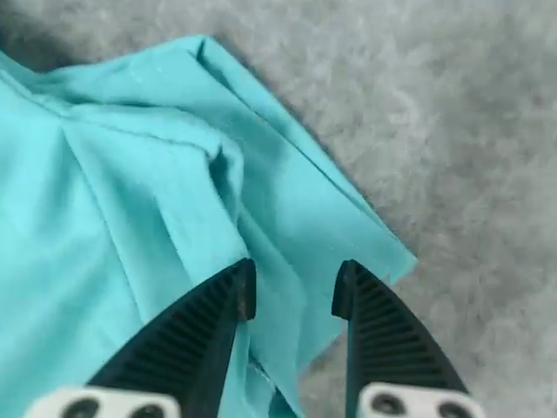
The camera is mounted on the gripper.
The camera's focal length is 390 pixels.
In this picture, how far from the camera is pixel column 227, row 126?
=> 12.4 cm.
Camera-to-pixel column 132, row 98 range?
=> 11.9 cm.
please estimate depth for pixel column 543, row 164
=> 14.9 cm.
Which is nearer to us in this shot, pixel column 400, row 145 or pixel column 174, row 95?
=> Pixel column 174, row 95.
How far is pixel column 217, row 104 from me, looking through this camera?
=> 12.2 cm.
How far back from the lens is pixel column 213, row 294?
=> 11.2 cm.
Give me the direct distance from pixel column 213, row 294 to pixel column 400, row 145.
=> 8.3 cm.
